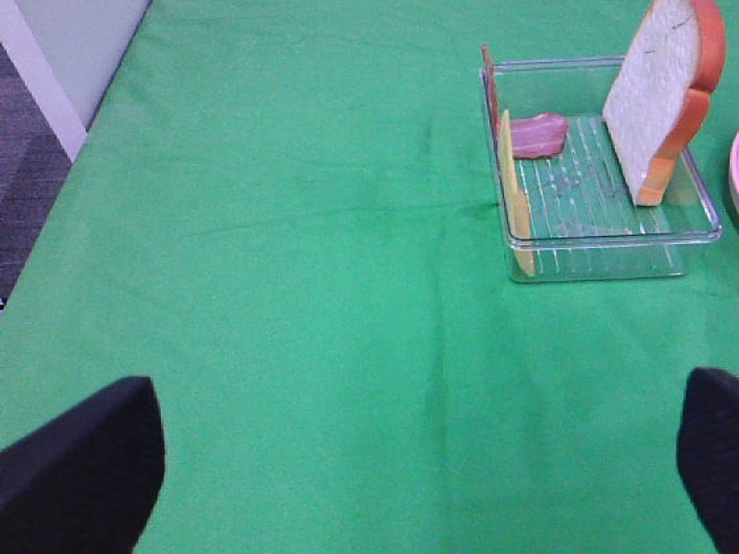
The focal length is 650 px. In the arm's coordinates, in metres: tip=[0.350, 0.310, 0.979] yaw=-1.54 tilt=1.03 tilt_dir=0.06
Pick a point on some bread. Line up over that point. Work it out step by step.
Bread: at (657, 98)
Where the gripper would land: below the picture
Gap right in the picture ≈ 0.157 m
Gap up in the picture ≈ 0.305 m
Picture right, in the arm's axes = (cos(yaw), sin(yaw)) = (cos(-1.54), sin(-1.54)) = (0.031, -1.000)
Picture up, in the arm's axes = (-sin(yaw), cos(yaw)) = (1.000, 0.031)
Move = gap right × picture right + gap up × picture up = 0.157 × (0.031, -1.000) + 0.305 × (1.000, 0.031) = (0.310, -0.148) m
New position = tip + move = (0.350, 0.310) + (0.310, -0.148) = (0.660, 0.162) m
Length of the move = √(0.310² + (-0.148)²) = 0.344 m
Lined up already (within 0.02 m)? 0.344 ≥ 0.02, so no
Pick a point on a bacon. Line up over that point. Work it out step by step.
Bacon: at (541, 133)
Where the gripper would land: below the picture
Gap right in the picture ≈ 0.093 m
Gap up in the picture ≈ 0.345 m
Picture right, in the arm's axes = (cos(yaw), sin(yaw)) = (cos(-1.54), sin(-1.54)) = (0.031, -1.000)
Picture up, in the arm's axes = (-sin(yaw), cos(yaw)) = (1.000, 0.031)
Move = gap right × picture right + gap up × picture up = 0.093 × (0.031, -1.000) + 0.345 × (1.000, 0.031) = (0.348, -0.082) m
New position = tip + move = (0.350, 0.310) + (0.348, -0.082) = (0.698, 0.228) m
Length of the move = √(0.348² + (-0.082)²) = 0.358 m
Lined up already (within 0.02 m)? 0.358 ≥ 0.02, so no
